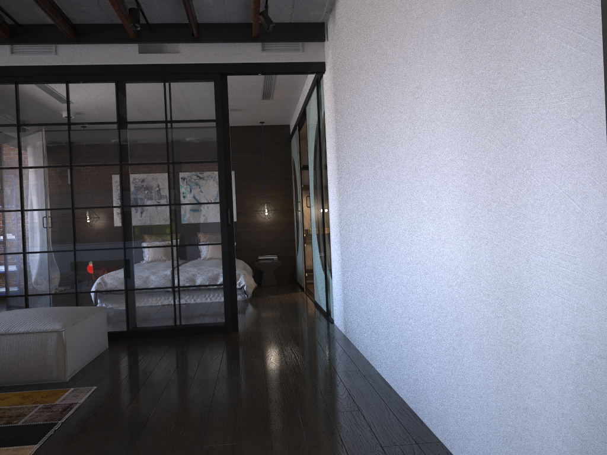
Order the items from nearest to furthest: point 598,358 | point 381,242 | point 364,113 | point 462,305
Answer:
point 598,358 → point 462,305 → point 381,242 → point 364,113

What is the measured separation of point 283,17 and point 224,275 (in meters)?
2.31

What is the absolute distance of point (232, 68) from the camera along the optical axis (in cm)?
478

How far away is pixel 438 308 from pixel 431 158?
0.62 m

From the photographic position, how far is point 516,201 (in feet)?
4.91

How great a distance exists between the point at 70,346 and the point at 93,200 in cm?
163

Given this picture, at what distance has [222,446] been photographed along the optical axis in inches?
88.8

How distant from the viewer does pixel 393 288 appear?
2841 mm

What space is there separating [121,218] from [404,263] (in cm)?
299

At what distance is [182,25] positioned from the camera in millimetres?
4508

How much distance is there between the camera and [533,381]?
145cm

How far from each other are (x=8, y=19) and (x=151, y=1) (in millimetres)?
1244

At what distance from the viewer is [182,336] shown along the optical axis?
4.73m

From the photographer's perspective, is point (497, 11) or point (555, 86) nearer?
point (555, 86)

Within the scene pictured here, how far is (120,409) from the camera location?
9.20 feet

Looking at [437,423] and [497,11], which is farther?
[437,423]

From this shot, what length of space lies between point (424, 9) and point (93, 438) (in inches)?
93.8

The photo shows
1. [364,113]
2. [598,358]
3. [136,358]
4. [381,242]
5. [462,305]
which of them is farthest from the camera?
[136,358]

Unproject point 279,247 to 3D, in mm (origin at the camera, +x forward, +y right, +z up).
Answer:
(9064, -414, -294)

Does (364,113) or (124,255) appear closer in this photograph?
(364,113)

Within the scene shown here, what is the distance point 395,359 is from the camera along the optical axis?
2.87 meters

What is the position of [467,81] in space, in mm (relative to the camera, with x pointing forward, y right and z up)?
(1787, 557, 508)

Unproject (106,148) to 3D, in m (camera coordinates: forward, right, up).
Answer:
(4.69, -1.75, 0.74)
